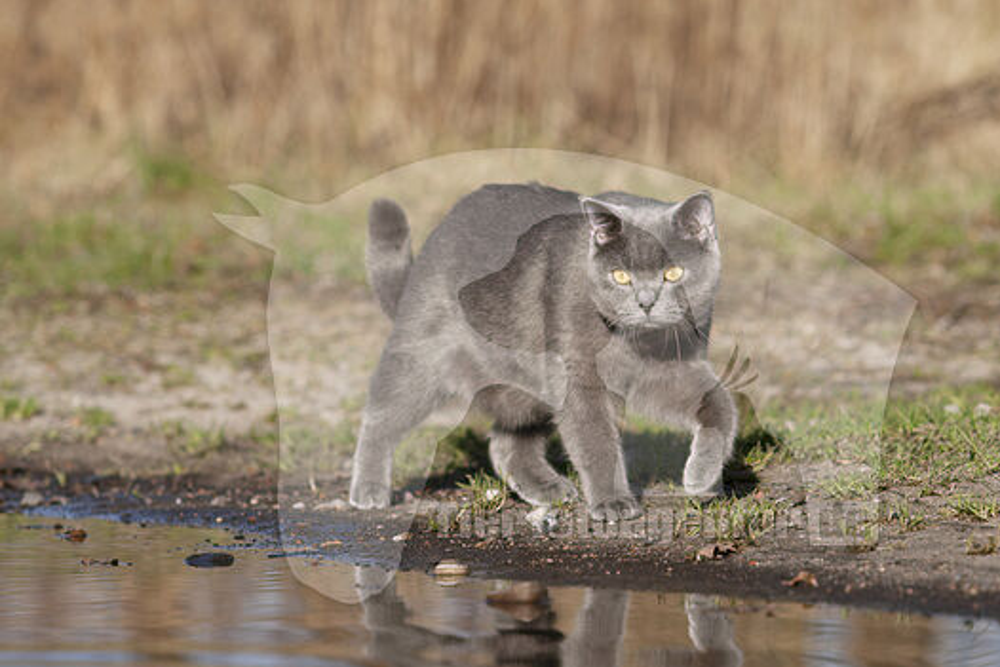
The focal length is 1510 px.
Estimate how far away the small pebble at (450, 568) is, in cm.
490.2
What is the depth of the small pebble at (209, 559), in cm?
513.3
